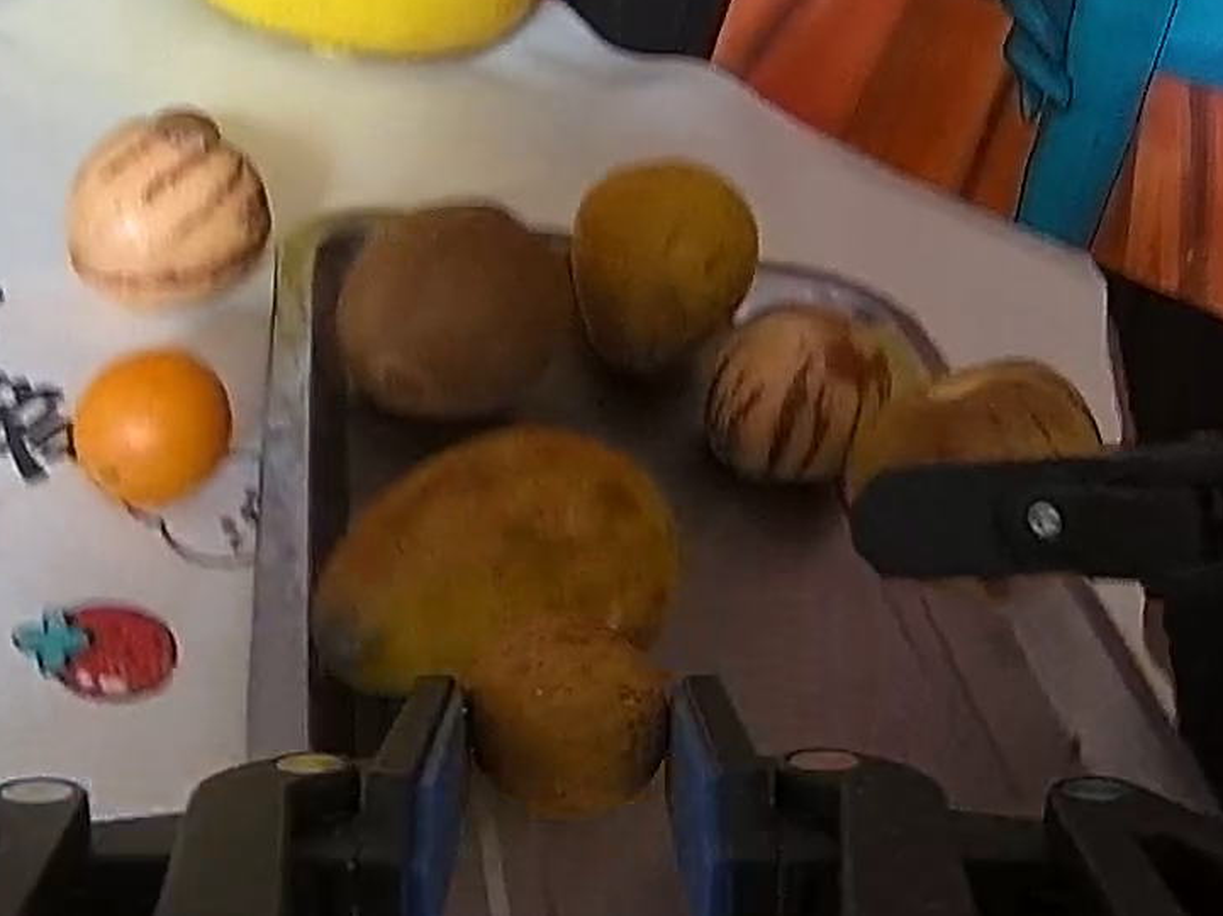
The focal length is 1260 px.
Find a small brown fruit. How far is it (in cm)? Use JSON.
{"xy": [569, 716], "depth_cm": 14.0}
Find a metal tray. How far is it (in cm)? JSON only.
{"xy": [891, 689], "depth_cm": 27.7}
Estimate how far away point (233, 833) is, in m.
0.089
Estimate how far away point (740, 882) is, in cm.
10.1
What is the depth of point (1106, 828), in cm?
8.6
